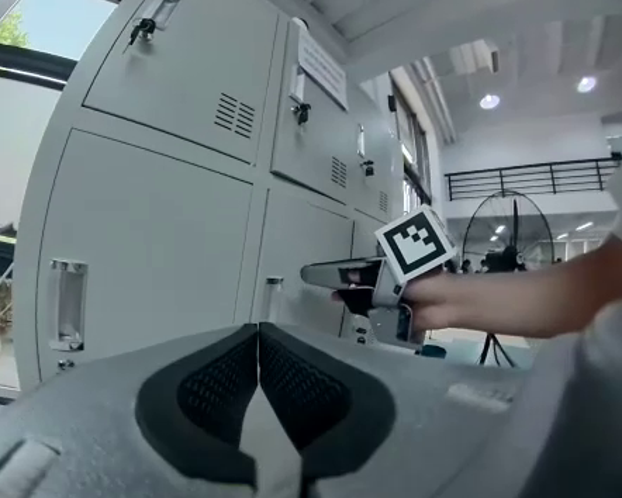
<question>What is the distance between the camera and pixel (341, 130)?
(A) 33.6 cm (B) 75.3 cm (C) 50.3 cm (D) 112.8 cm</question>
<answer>(C)</answer>
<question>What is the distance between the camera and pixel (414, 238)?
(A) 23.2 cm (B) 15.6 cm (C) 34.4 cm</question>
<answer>(A)</answer>
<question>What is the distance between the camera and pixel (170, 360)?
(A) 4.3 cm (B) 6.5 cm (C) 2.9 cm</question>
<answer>(B)</answer>
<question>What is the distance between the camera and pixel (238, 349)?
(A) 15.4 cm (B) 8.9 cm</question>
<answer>(B)</answer>
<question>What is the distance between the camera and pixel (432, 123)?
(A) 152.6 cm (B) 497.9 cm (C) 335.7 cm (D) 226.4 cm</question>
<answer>(B)</answer>
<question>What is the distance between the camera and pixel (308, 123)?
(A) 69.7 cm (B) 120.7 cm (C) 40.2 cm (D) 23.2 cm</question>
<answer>(C)</answer>
